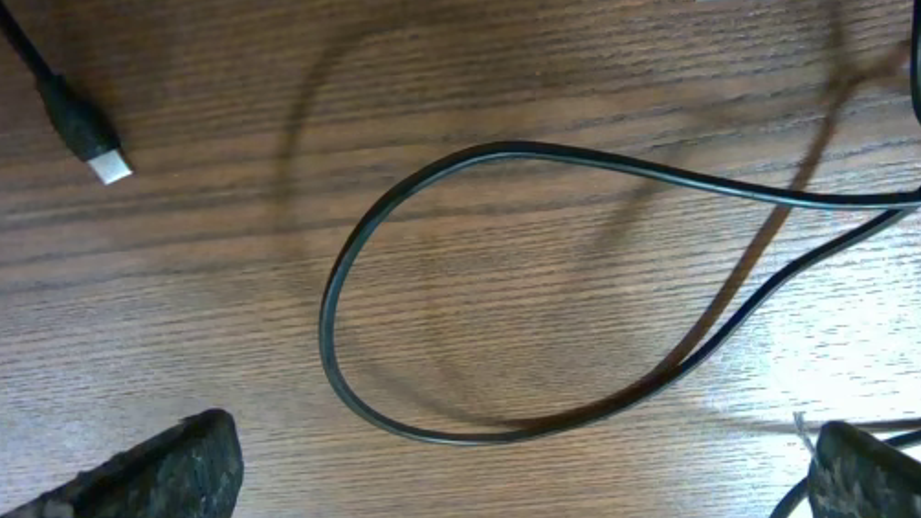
**Along the approach axis, how far is the small plug at column 81, row 125 ahead of the jaws?
(A) 7.5 centimetres
(B) 16.4 centimetres
(C) 3.4 centimetres**
A

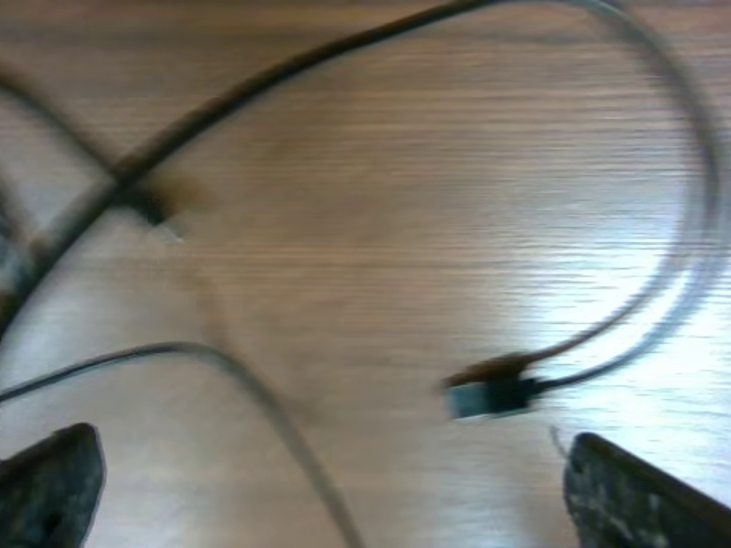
**Along the approach axis, how far is the small plug at column 489, row 390 ahead of the jaws?
(A) 7.8 centimetres
(B) 5.2 centimetres
(C) 2.4 centimetres
(D) 3.5 centimetres**
A

